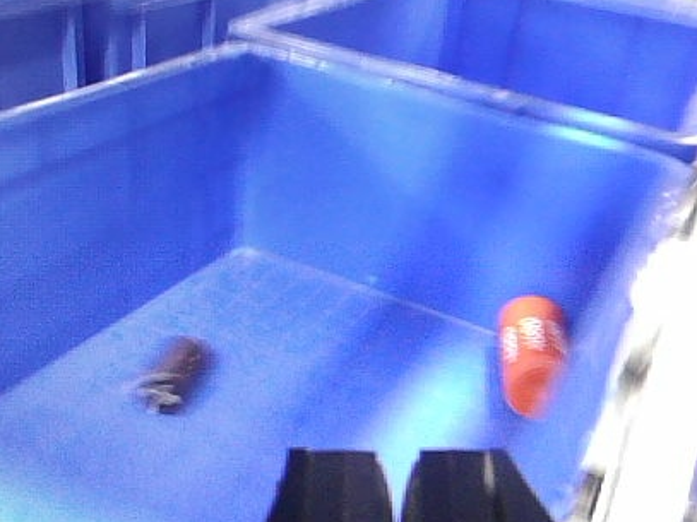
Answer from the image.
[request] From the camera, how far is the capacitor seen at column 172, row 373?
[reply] 50.2 centimetres
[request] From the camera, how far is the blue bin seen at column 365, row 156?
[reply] 59.2 centimetres
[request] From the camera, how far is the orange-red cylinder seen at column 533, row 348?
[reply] 51.6 centimetres
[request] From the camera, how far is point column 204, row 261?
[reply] 62.3 centimetres
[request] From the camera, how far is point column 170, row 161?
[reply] 54.8 centimetres
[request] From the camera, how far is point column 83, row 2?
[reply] 63.0 centimetres
